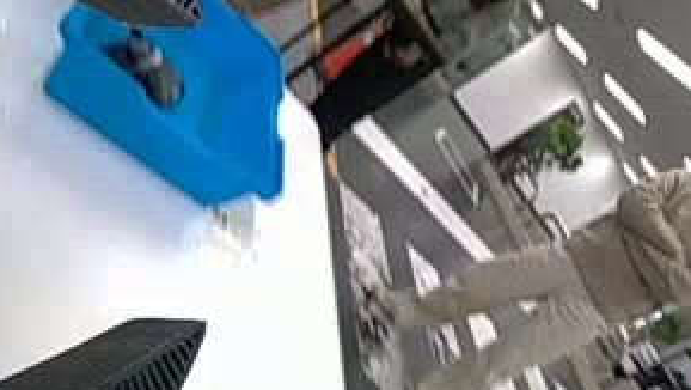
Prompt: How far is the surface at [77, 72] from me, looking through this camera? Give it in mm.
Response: 417 mm

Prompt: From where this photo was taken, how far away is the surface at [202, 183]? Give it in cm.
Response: 51 cm

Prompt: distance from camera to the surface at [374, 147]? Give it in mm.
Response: 4165 mm

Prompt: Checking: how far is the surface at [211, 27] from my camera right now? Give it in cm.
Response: 70 cm

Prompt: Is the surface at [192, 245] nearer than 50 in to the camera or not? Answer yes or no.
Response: yes

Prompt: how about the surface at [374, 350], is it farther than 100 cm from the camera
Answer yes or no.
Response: yes

